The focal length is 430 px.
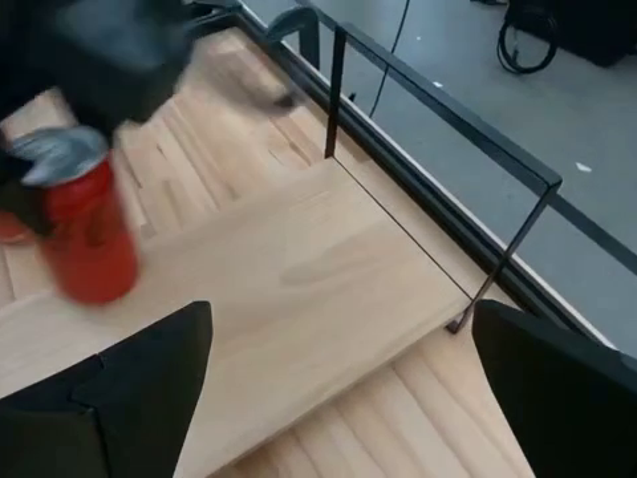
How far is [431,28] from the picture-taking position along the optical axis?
2263 millimetres

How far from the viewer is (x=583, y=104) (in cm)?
188.6

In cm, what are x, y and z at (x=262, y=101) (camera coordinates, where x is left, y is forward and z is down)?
(7.4, 56.1, -17.9)

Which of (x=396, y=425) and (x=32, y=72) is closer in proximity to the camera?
(x=32, y=72)

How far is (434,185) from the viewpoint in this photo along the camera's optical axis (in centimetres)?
44.8

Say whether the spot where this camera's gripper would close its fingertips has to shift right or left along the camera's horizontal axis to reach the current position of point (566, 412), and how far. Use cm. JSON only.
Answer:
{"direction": "right", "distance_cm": 3.6}

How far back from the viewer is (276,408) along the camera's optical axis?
0.290m

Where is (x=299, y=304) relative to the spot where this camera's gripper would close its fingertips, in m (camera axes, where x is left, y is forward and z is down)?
(0.023, 0.228, 0.032)

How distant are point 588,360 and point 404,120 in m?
1.849

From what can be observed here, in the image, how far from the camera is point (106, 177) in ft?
0.876

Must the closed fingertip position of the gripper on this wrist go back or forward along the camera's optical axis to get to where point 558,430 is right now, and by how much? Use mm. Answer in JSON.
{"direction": "back", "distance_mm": 31}

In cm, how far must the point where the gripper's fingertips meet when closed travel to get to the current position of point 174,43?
16.2

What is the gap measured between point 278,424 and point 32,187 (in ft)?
0.677

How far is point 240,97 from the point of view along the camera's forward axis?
56.6 cm

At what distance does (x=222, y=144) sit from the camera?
0.511m

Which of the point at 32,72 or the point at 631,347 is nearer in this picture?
the point at 32,72

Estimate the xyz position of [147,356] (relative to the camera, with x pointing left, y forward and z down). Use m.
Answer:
(0.030, 0.074, 0.020)

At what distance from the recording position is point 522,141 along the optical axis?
173.8cm

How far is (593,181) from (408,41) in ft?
3.706

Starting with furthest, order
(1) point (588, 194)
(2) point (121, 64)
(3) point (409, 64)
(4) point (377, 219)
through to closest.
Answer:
1. (3) point (409, 64)
2. (1) point (588, 194)
3. (4) point (377, 219)
4. (2) point (121, 64)

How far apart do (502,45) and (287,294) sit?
2.162m

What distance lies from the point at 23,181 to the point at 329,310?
0.713 feet

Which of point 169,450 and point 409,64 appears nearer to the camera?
point 169,450

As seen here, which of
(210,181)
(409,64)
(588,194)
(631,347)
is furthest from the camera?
(409,64)

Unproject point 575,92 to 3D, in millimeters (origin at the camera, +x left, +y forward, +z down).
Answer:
(-1140, 1938, -651)

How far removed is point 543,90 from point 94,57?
2.153m

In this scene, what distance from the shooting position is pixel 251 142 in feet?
1.684
